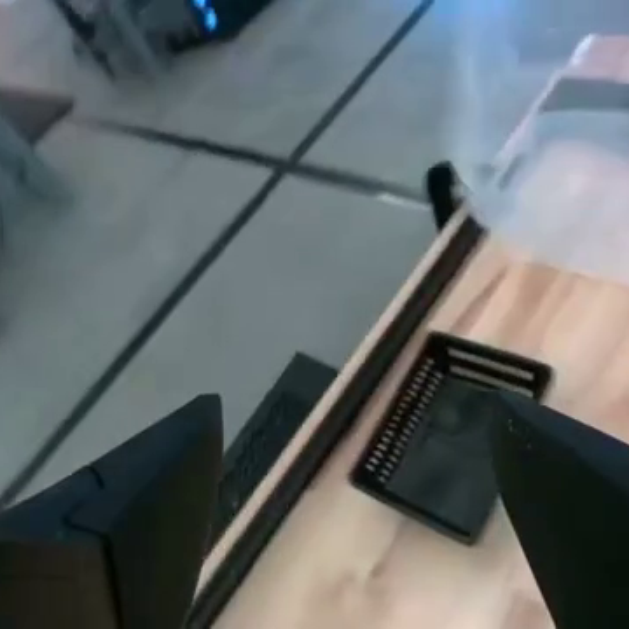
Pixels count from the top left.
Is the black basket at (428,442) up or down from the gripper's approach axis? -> Down.
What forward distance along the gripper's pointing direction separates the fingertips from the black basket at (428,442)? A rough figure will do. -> Roughly 13 inches.
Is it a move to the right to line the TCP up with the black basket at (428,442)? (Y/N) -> Y
